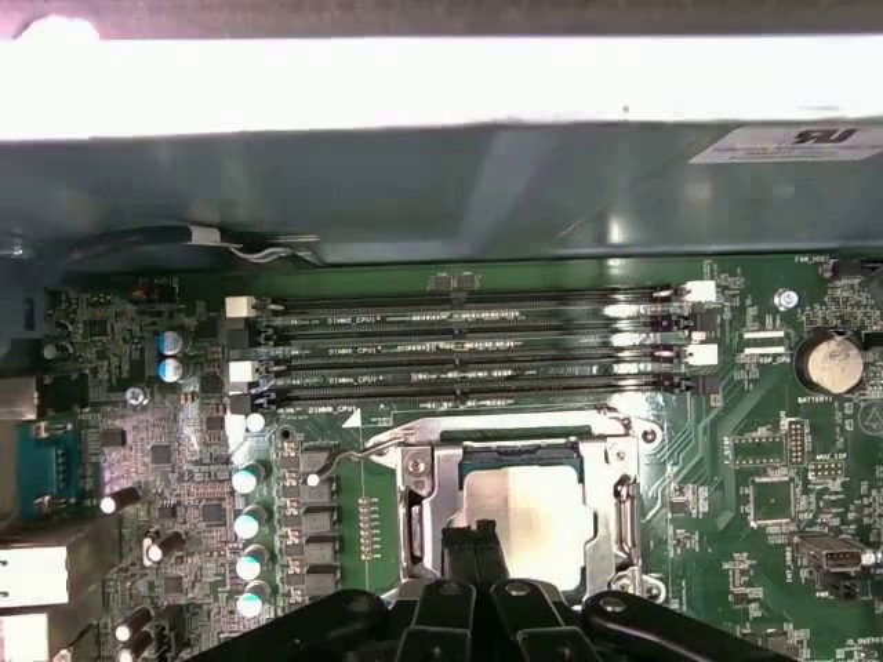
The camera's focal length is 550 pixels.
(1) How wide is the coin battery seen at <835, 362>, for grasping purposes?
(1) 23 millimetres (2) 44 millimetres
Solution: 1
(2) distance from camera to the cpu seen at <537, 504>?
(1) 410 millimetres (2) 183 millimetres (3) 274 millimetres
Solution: 2
